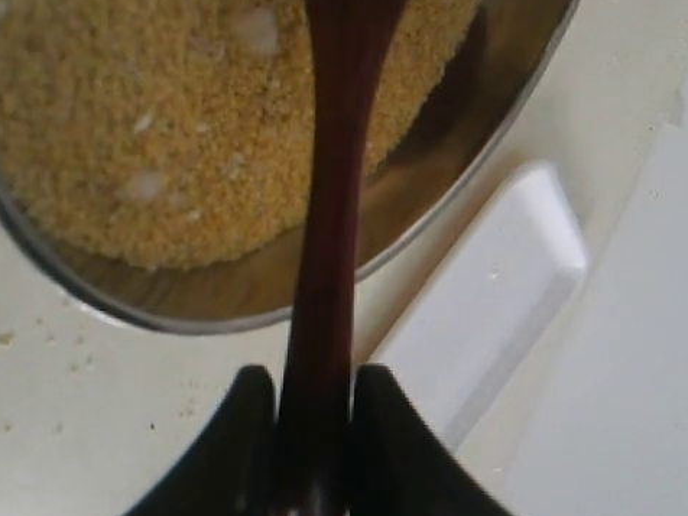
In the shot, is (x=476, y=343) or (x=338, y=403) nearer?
(x=338, y=403)

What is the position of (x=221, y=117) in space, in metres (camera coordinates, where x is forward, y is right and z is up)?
(0.129, -0.022, 0.026)

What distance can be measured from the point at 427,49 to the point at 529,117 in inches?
6.93

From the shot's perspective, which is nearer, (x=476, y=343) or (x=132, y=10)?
(x=132, y=10)

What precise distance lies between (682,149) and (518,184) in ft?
0.595

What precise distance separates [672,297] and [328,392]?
0.461 m

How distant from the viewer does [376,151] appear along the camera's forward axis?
0.543 feet

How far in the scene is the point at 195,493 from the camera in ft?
0.259

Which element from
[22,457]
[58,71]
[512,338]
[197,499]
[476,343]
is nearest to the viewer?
[197,499]

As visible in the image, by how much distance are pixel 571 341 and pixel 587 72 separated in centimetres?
28.7

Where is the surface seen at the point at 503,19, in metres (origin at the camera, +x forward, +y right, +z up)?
(0.165, 0.037, 0.055)

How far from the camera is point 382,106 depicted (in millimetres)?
162

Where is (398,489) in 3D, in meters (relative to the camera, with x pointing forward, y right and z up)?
(0.081, 0.006, -0.026)

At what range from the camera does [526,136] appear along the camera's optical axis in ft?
1.102

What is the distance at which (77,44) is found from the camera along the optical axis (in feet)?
0.327

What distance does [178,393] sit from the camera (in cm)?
24.8

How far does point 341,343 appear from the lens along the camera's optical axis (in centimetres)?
10.5

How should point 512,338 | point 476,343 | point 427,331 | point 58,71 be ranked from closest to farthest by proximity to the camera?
1. point 58,71
2. point 427,331
3. point 476,343
4. point 512,338

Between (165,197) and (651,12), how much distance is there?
0.322m

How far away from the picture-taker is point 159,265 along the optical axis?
12.7cm

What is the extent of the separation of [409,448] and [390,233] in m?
0.078

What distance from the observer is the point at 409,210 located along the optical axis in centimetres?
16.5

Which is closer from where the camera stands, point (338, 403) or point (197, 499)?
point (197, 499)
